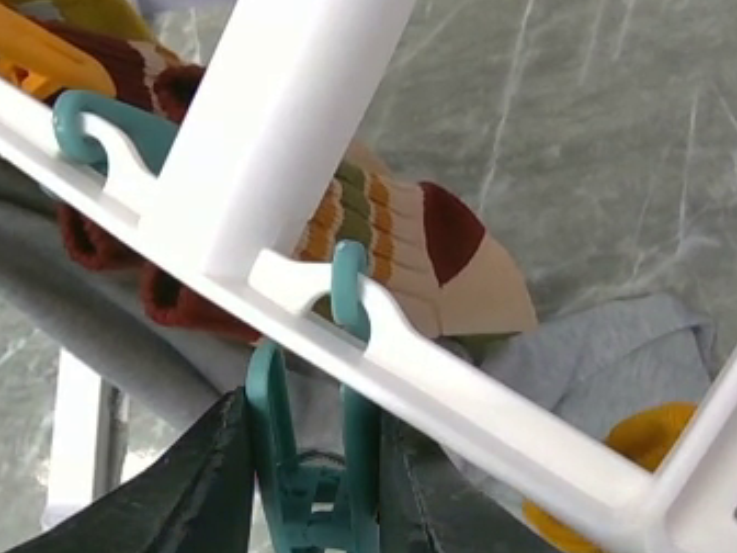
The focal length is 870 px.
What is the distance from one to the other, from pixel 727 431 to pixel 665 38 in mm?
491

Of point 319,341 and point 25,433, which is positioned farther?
point 25,433

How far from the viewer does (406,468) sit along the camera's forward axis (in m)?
0.11

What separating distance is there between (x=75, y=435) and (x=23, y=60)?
0.36 metres

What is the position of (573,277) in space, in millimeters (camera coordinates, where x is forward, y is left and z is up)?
(514, -121, -1)

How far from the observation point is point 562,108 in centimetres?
54.4

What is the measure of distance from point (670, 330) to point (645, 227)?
6.9cm

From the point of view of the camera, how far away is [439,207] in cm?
36.5

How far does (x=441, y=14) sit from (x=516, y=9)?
48 mm

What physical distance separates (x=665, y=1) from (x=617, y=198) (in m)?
0.14

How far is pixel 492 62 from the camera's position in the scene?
1.842ft

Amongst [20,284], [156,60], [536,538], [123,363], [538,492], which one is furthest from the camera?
[123,363]

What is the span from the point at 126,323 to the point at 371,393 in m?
0.22

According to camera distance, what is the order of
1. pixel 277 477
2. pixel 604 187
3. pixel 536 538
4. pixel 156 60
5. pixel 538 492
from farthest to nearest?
pixel 604 187, pixel 156 60, pixel 277 477, pixel 538 492, pixel 536 538

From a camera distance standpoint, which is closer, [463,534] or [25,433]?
[463,534]

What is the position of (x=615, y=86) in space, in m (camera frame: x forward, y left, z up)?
(0.541, -0.152, 0.117)

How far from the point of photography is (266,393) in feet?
0.45

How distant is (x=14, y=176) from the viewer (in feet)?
0.84

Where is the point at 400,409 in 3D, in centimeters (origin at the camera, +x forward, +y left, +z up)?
(11.5, -0.4, -1.8)

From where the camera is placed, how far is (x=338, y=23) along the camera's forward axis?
0.12m

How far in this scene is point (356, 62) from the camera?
12.5cm

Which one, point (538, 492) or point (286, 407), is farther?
point (286, 407)

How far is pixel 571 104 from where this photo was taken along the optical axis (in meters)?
0.54
